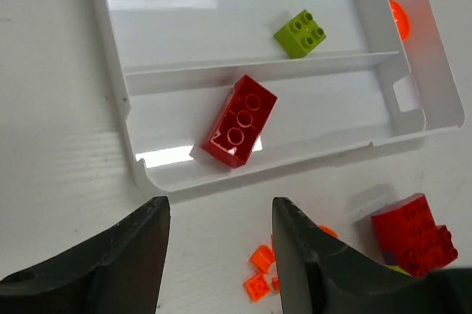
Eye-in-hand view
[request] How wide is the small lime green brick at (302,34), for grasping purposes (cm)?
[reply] 3.6 centimetres wide.
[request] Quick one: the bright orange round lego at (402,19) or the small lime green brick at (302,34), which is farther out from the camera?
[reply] The bright orange round lego sits farther back.
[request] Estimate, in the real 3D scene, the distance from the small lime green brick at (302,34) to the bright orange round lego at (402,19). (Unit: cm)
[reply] I get 14.0 centimetres.
